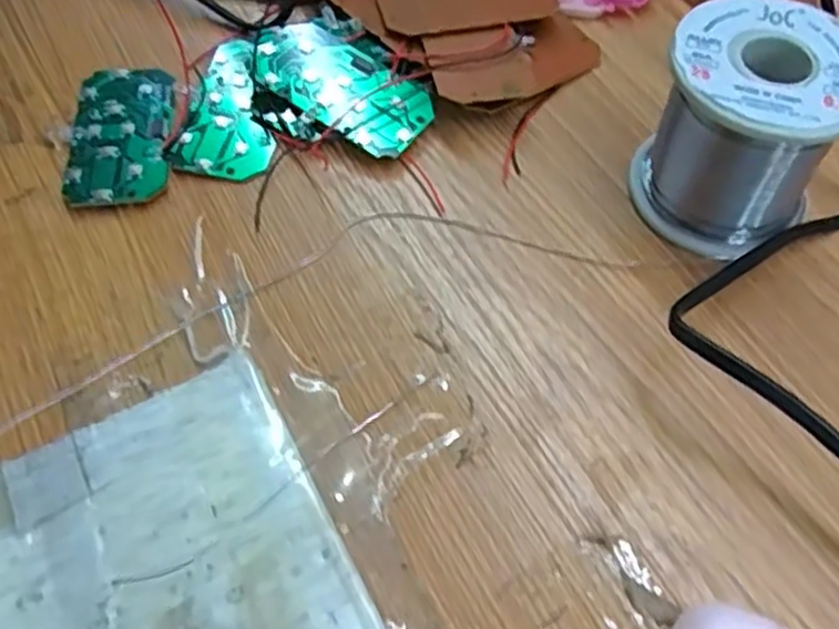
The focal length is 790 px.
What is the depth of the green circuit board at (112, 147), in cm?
31.2
